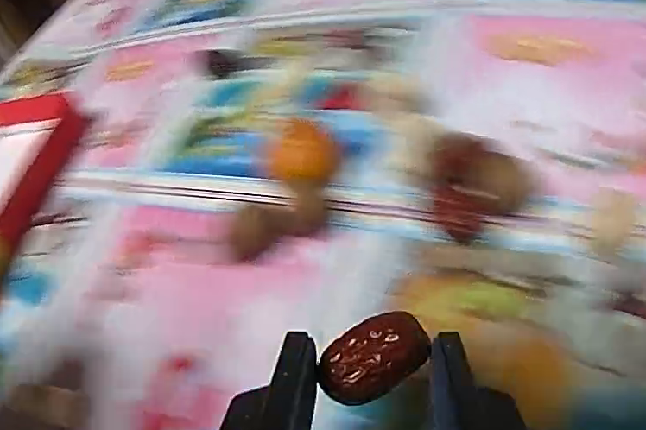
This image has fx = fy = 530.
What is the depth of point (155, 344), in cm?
19.6
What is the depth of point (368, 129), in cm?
24.4
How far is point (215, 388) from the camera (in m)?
0.178
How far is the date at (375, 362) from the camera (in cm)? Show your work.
Real size ~ 1.7 cm
Endpoints: (352, 327), (393, 389)
Apparent size = sqrt((393 - 352)**2 + (389 - 327)**2) = 74 px
Distance = focal length * real size / apparent size = 530 * 1.7 / 74 = 12.2 cm
